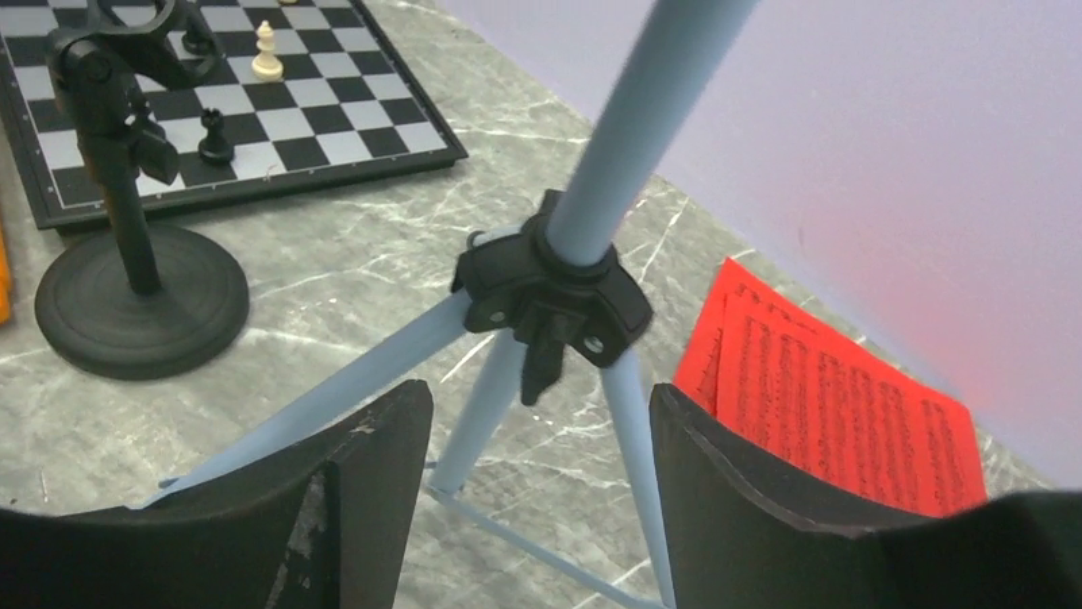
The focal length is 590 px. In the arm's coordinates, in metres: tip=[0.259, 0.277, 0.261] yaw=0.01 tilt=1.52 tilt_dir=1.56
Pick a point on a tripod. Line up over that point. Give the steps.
Tripod: pixel (546, 289)
Going straight down, the gripper lands at: (416, 599)
Offset right in the image ≈ 0.002 m
Offset up in the image ≈ 0.035 m
Image right, in the arm's axes = (cos(yaw), sin(yaw)) = (cos(0.01), sin(0.01)) = (1.000, 0.010)
Image up, in the arm's axes = (-sin(yaw), cos(yaw)) = (-0.010, 1.000)
Move = offset right × image right + offset up × image up = 0.002 × (1.000, 0.010) + 0.035 × (-0.010, 1.000) = (0.002, 0.035) m
Goal = tip + move = (0.259, 0.277) + (0.002, 0.035) = (0.261, 0.312) m
Distance to move = √(0.002² + 0.035²) = 0.035 m
Lined up already (within 0.02 m)? 0.035 ≥ 0.02, so no
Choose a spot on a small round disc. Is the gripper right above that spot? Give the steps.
Small round disc: pixel (129, 336)
Going straight down, the gripper lands at: (416, 599)
Offset right in the image ≈ -0.195 m
Offset up in the image ≈ 0.128 m
Image right, in the arm's axes = (cos(yaw), sin(yaw)) = (cos(0.01), sin(0.01)) = (1.000, 0.010)
Image up, in the arm's axes = (-sin(yaw), cos(yaw)) = (-0.010, 1.000)
Move = offset right × image right + offset up × image up = -0.195 × (1.000, 0.010) + 0.128 × (-0.010, 1.000) = (-0.196, 0.126) m
Goal = tip + move = (0.259, 0.277) + (-0.196, 0.126) = (0.063, 0.403) m
Distance to move = √((-0.196)² + 0.126²) = 0.233 m
Lined up (within 0.02 m)? 0.233 ≥ 0.02, so no
